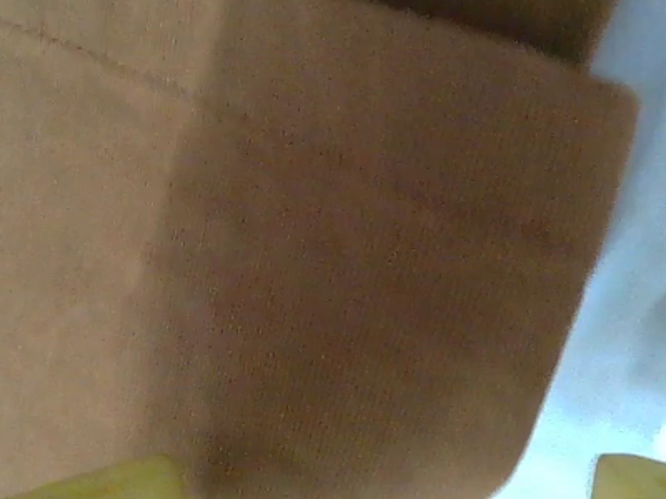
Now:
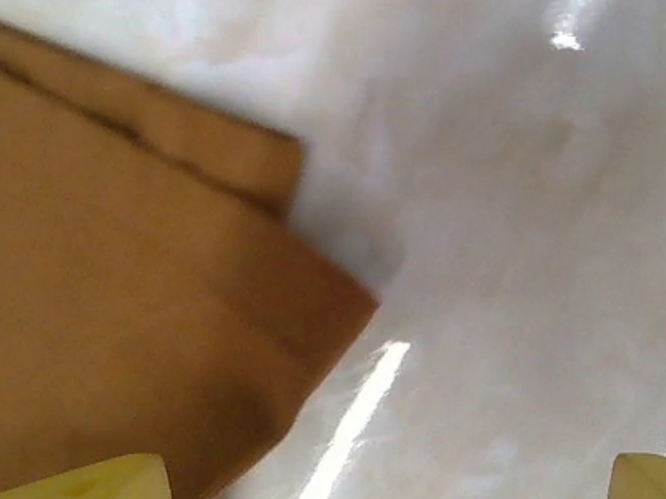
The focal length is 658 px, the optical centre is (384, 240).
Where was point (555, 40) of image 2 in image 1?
out of view
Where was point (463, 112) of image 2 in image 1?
out of view
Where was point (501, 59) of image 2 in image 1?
out of view
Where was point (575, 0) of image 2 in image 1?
out of view
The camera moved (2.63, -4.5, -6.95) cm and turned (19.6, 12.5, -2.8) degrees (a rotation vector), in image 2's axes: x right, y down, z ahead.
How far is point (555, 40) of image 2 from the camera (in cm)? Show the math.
Same point in image 1: out of view, so can't triangulate
Estimated depth ≈ 13.0 cm
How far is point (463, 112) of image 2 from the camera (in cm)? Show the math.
Same point in image 1: out of view, so can't triangulate
Estimated depth ≈ 13.6 cm
